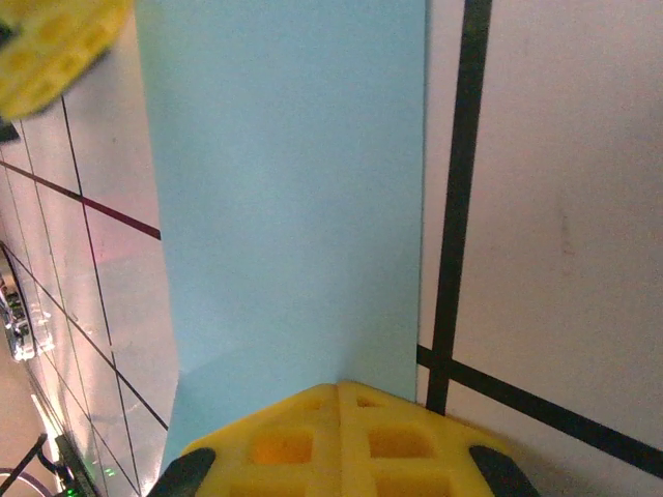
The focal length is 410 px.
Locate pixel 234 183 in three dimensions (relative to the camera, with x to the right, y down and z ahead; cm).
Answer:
(-2.4, -1.7, 10.3)

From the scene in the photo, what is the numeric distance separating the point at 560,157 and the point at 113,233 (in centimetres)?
17.9

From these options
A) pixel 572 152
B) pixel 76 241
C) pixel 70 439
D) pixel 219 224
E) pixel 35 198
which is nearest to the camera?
pixel 572 152

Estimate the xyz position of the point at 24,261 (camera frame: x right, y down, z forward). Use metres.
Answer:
(-0.286, 0.008, 0.378)

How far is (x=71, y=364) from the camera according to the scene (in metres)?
0.33

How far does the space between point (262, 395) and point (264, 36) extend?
92mm

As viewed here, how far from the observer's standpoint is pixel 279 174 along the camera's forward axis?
0.295 feet

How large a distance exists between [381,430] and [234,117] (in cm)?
7.5

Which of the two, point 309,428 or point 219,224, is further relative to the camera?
point 219,224

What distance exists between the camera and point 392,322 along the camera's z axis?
77 millimetres

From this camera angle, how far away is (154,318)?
16.8 cm

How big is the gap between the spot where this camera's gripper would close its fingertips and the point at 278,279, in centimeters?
3.3

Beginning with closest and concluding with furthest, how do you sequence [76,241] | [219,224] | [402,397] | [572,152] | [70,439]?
[572,152] < [402,397] < [219,224] < [76,241] < [70,439]

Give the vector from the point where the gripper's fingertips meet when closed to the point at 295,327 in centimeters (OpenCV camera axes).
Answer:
(-1.1, -1.6, 0.6)

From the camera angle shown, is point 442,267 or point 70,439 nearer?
point 442,267

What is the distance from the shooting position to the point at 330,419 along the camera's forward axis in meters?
0.07

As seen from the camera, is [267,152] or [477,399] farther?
[267,152]

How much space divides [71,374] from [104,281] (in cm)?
19.0

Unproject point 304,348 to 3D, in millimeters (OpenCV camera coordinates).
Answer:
(-7, 23, 99)

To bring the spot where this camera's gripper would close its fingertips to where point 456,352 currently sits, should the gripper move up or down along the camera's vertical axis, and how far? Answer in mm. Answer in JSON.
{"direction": "up", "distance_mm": 18}

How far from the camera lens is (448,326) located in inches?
2.71

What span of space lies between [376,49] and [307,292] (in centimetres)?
5.2

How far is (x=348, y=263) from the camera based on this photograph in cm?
8.2

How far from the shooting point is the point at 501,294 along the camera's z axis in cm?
6.1

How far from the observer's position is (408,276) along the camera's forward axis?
0.07 meters

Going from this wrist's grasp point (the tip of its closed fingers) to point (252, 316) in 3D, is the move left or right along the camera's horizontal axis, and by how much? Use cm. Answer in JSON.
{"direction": "left", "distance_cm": 2.4}

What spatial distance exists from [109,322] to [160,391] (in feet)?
0.19
